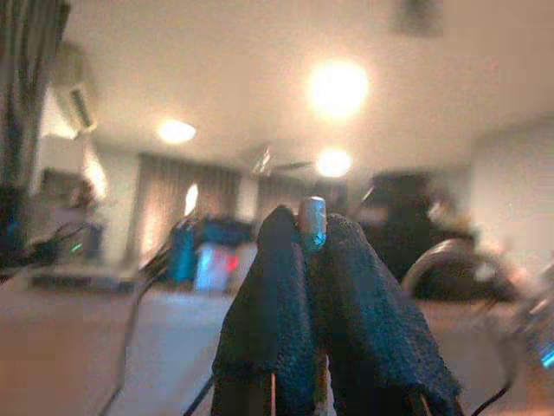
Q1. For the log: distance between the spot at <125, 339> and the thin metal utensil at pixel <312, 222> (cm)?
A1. around 40.6 cm

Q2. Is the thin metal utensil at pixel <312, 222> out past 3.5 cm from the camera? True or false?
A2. true

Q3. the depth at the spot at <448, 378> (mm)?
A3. around 57 mm

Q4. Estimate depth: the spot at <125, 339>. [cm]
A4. around 40.8 cm

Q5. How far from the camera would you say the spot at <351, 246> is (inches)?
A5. around 2.8 in

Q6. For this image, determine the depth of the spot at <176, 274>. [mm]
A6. around 494 mm

